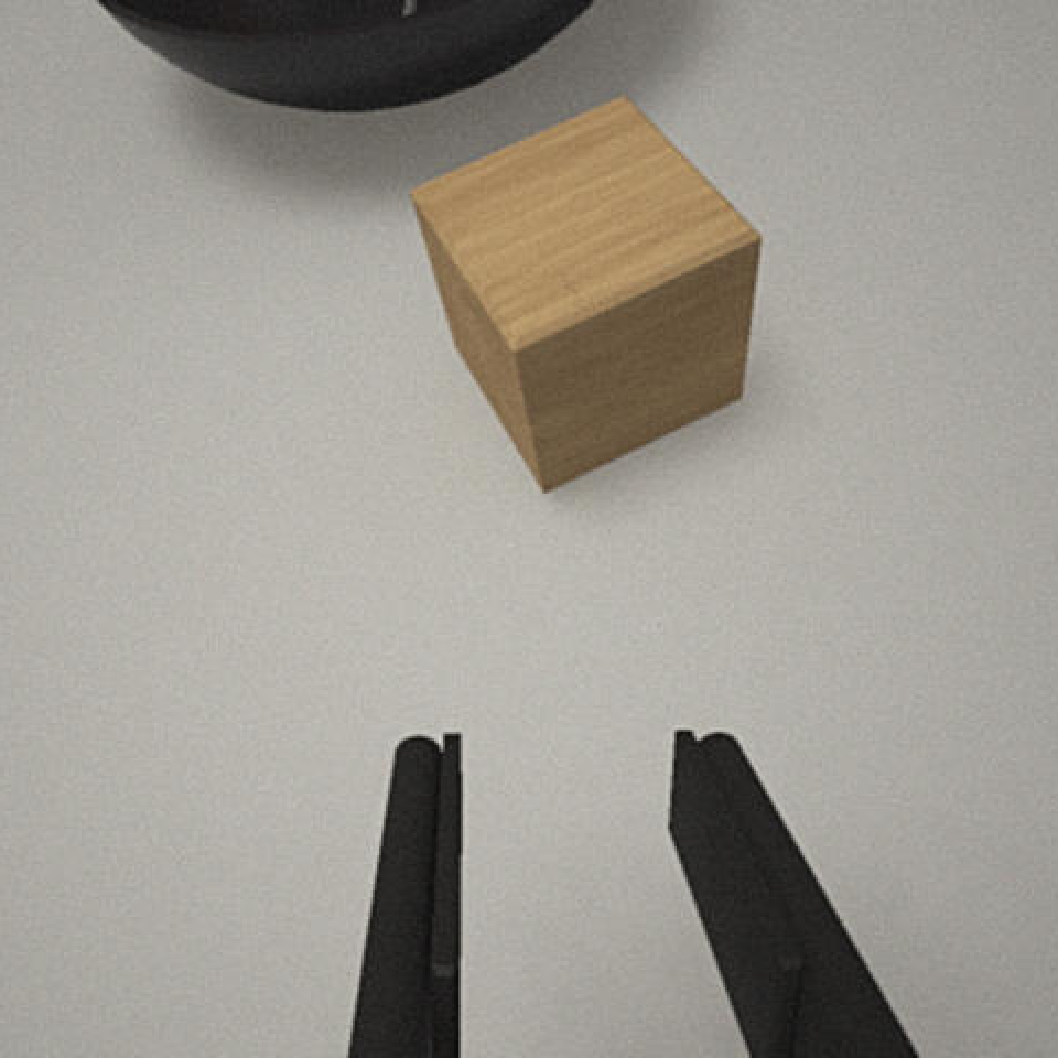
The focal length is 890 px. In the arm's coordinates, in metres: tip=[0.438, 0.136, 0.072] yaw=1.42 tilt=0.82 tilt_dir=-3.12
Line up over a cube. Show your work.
Cube: at (591, 287)
Going straight down, the gripper lands at: (603, 884)
Gap right in the picture ~ 0.009 m
Gap up in the picture ~ 0.090 m
Picture right, in the arm's axes = (cos(yaw), sin(yaw)) = (cos(1.42), sin(1.42)) = (0.150, 0.989)
Picture up, in the arm's axes = (-sin(yaw), cos(yaw)) = (-0.989, 0.150)
Move = gap right * picture right + gap up * picture up = 0.009 * (0.150, 0.989) + 0.090 * (-0.989, 0.150) = (-0.088, 0.022) m
Target = tip + move = (0.438, 0.136) + (-0.088, 0.022) = (0.350, 0.158) m
Distance to move = sqrt((-0.088)**2 + 0.022**2) = 0.091 m
Lined up before moving (within 0.02 m)? 0.091 >= 0.02, so no
